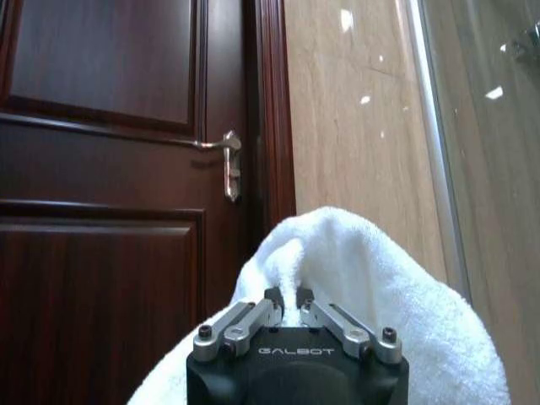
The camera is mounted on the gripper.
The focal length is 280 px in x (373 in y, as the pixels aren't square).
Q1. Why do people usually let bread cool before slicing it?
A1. So it slices cleanly without turning gummy

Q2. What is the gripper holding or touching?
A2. A white, fluffy cloth, like a towel

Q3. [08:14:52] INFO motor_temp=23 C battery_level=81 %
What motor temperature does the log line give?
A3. 23 C

Q4. Looking at this photo, what's the depth of the towel @ column 371, row 287?
A4. 20 cm.

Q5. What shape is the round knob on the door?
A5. It's not a round knob; it's a lever handle

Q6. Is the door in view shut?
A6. Yes, it looks shut

